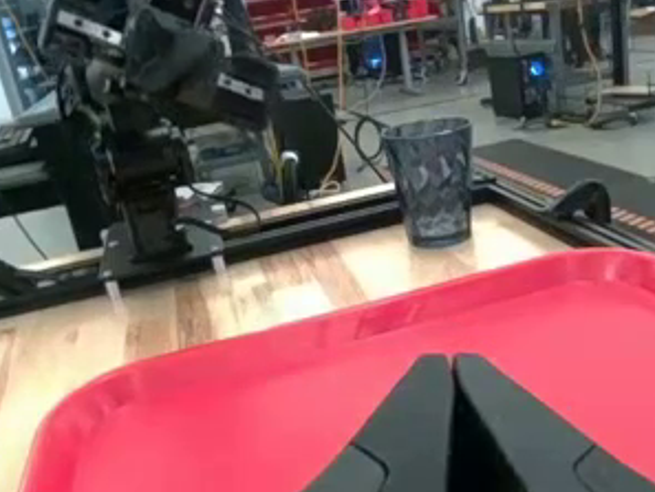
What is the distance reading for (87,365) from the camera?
584 mm

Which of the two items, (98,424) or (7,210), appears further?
(7,210)

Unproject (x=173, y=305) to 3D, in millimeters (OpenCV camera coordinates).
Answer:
(-142, 56, 677)

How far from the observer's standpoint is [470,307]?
549mm

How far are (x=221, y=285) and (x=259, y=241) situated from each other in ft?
0.265

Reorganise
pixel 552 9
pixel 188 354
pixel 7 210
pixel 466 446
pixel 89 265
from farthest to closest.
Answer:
pixel 552 9
pixel 7 210
pixel 89 265
pixel 188 354
pixel 466 446

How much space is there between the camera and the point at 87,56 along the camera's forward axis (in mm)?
542

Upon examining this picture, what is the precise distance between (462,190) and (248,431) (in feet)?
1.147

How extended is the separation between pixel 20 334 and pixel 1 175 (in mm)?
562

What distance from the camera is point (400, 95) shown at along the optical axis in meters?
5.085

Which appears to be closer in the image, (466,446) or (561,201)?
(466,446)

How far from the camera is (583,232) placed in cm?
63.1

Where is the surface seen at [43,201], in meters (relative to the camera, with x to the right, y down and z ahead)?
(-0.443, -0.068, 1.152)

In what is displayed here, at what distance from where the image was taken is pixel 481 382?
0.296 feet

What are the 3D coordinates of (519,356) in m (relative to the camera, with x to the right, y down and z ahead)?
(0.129, 0.074, 0.467)

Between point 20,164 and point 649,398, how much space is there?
1085mm

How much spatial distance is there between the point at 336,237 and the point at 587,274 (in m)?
0.305

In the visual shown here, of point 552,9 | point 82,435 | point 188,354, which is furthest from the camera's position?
point 552,9

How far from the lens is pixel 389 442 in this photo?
0.074 m

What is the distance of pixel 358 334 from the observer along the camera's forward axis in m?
0.539

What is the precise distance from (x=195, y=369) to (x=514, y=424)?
468 millimetres

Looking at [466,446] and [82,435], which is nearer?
[466,446]

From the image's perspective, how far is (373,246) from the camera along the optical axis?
0.735 m
